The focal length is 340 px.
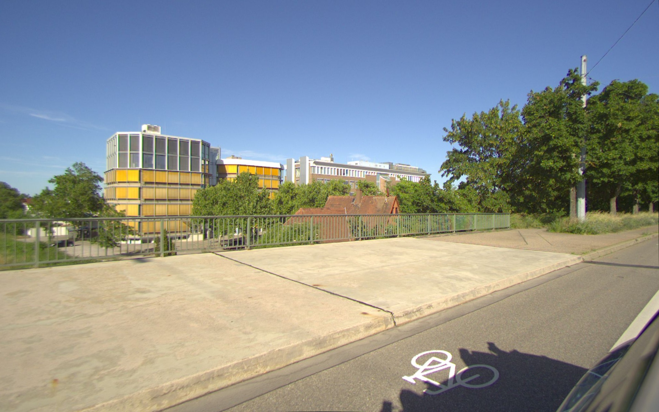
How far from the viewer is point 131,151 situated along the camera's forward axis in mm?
71566

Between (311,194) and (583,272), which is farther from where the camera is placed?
(311,194)

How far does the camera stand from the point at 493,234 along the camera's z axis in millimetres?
15922

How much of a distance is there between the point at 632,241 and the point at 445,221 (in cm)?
801

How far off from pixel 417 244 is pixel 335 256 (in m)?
4.05

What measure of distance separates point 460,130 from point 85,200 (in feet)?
266

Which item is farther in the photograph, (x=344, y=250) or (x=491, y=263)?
(x=344, y=250)

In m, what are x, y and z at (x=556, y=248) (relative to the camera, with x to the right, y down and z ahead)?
(7.67, 1.47, 11.28)

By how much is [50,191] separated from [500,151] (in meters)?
87.8

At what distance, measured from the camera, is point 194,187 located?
256 feet

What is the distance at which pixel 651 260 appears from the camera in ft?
33.4

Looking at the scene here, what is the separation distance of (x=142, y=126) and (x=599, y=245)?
85024 mm

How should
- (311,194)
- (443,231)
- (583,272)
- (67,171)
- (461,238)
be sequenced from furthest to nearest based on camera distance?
(67,171) → (311,194) → (443,231) → (461,238) → (583,272)

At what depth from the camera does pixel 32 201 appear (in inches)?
2962

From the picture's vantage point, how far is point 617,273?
787 cm

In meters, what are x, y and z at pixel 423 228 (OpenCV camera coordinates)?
(4.40, 1.13, 15.28)

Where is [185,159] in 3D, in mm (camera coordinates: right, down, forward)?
(-31738, -9352, 77449)

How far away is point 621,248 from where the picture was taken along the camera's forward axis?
13.6m

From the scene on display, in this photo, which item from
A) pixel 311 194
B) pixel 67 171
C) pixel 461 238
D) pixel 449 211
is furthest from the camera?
pixel 67 171

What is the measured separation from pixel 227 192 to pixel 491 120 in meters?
43.0

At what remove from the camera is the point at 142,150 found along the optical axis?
2824 inches

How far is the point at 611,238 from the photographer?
52.1 ft

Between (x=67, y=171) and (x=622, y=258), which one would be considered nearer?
(x=622, y=258)
